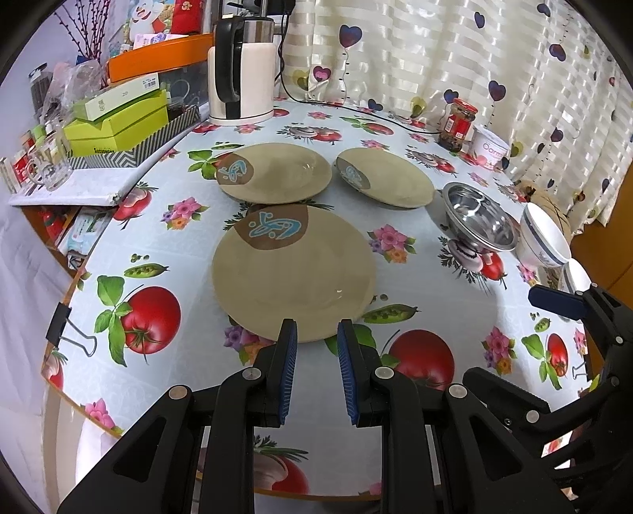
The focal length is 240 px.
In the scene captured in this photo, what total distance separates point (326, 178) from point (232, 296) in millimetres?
186

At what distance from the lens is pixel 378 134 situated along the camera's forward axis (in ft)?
1.501

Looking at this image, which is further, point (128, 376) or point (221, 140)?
point (221, 140)

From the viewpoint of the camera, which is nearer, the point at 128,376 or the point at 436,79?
the point at 128,376

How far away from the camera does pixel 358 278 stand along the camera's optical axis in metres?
0.218

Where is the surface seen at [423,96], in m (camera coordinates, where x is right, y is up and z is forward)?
(0.295, 0.457, 0.493)

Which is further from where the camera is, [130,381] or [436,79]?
[436,79]

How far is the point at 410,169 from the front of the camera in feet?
1.132

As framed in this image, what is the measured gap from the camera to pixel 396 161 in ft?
1.161

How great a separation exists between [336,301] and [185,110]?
0.544m

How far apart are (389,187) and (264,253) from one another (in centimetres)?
20.4

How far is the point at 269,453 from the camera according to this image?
0.132 meters

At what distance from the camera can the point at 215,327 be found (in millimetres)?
184

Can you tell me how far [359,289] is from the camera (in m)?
0.211

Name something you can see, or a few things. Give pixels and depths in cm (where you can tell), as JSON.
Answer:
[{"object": "steel bowl", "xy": [481, 218], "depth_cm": 29.7}, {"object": "red-lidded jar", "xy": [457, 125], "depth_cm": 42.7}, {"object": "white blue-rimmed bowl", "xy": [544, 237]}, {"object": "binder clip", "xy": [63, 328]}, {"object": "white kettle", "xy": [241, 73], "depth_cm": 32.8}, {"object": "white tub", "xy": [491, 148], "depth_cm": 43.0}]

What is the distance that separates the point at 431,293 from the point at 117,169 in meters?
0.531

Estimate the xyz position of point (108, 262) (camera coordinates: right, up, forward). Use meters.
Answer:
(-0.233, 0.003, 0.202)

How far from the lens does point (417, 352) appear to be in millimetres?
189
